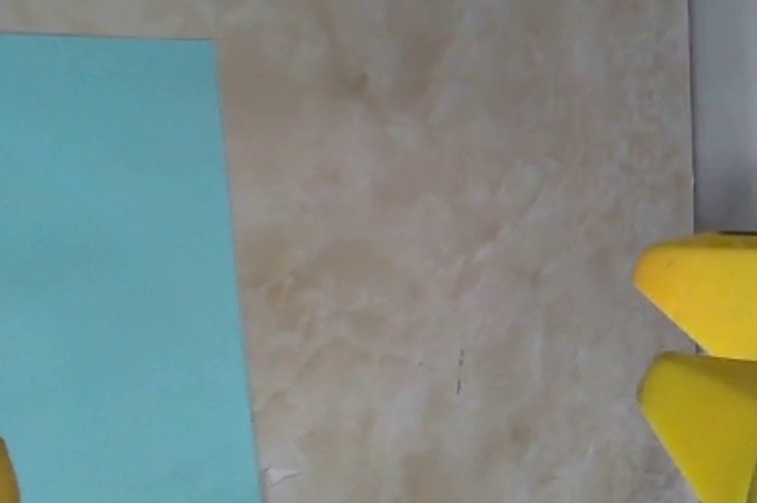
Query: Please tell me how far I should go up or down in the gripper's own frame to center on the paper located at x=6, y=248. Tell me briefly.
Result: Move 3.0 cm down.
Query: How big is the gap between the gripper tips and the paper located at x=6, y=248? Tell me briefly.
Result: Roughly 15.2 cm.
